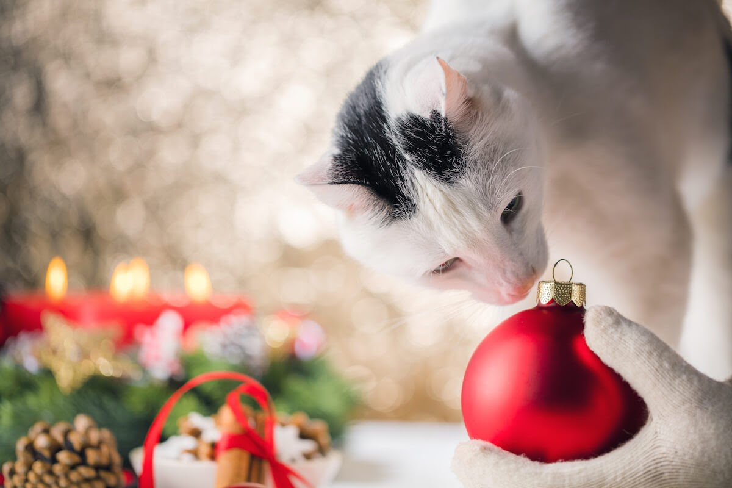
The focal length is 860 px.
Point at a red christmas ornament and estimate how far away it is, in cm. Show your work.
Position in the image: (548, 384)
Endpoints: (497, 327), (607, 451)
Size in pixels = √((607 − 497)² + (451 − 327)²) = 166 px
Real size ≈ 7.2 cm
Depth = focal length × real size / size in pixels = 860 × 7.2 / 166 = 37.3 cm
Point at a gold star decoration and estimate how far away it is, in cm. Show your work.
Position in the image: (80, 352)
Endpoints: (43, 340), (139, 374)
Size in pixels = √((139 − 43)² + (374 − 340)²) = 102 px
Real size ≈ 7.1 cm
Depth = focal length × real size / size in pixels = 860 × 7.1 / 102 = 59.9 cm
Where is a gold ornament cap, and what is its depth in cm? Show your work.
Position in the image: (560, 290)
Endpoints: (537, 287), (585, 290)
Size in pixels = √((585 − 537)² + (290 − 287)²) = 48 px
Real size ≈ 2.3 cm
Depth = focal length × real size / size in pixels = 860 × 2.3 / 48 = 41.2 cm
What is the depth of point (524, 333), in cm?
38.4
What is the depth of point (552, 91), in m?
0.52
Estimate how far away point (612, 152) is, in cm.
51.3
